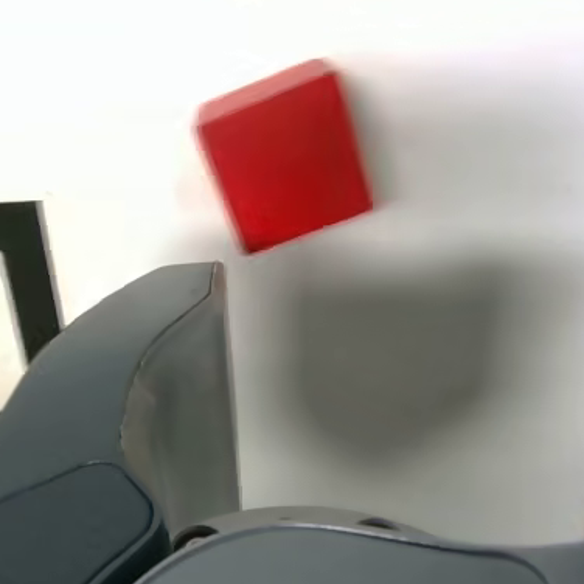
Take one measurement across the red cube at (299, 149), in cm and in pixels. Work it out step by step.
Real span ≈ 3.9 cm
Opposite edges: (216, 181), (353, 130)
Span in pixels = √((353 - 216)² + (181 - 130)²) = 146 px
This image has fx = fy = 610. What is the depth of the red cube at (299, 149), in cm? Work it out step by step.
Distance = focal length · real span / span in pixels = 610 · 3.9 / 146 = 16.3 cm
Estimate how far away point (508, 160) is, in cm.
20.1
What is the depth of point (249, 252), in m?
0.176
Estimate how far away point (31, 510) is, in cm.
6.9
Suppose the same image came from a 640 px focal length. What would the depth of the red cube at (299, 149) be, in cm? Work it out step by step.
Distance = focal length · real span / span in pixels = 640 · 3.9 / 146 = 17.1 cm
